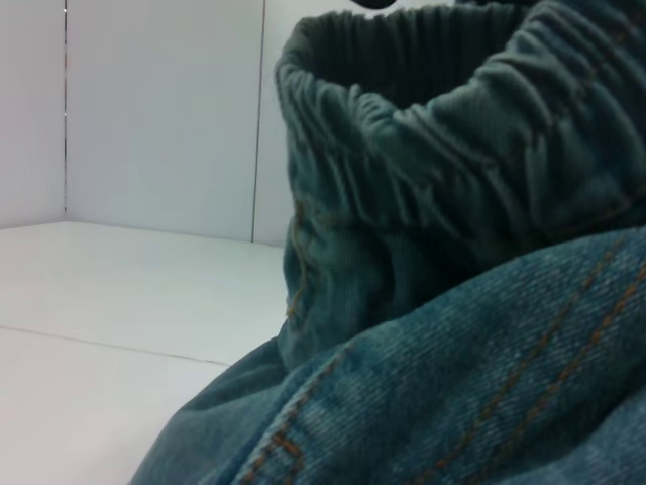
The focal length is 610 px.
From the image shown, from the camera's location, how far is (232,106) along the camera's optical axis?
1.049 meters

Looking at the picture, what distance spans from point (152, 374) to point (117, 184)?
75.2 centimetres

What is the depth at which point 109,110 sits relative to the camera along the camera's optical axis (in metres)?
1.111

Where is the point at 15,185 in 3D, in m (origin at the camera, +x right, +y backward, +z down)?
(-0.527, -1.038, -0.100)

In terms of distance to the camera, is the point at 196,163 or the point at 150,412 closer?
the point at 150,412

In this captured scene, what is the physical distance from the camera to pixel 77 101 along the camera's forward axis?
3.692 ft

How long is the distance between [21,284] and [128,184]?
0.467 m

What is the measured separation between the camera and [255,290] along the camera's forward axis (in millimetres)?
719

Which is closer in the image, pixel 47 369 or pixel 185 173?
pixel 47 369

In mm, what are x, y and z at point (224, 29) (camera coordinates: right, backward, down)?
(-177, -1041, -364)

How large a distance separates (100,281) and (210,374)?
1.059 ft

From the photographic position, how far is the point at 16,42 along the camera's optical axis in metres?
1.017

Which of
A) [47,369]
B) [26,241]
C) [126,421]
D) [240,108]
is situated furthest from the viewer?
[240,108]

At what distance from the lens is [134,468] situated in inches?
12.31

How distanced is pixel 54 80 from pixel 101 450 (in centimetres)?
94.7

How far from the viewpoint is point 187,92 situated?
3.508 ft

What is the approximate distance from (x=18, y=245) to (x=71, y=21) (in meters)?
0.459

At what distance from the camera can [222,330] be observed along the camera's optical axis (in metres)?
0.557

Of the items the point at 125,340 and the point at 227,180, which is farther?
the point at 227,180

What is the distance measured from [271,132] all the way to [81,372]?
666 mm

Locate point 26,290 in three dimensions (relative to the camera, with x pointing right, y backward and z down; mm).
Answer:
(-317, -648, 48)

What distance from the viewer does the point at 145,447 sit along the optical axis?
336 mm

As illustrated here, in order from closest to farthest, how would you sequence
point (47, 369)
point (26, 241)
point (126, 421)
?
point (126, 421) < point (47, 369) < point (26, 241)
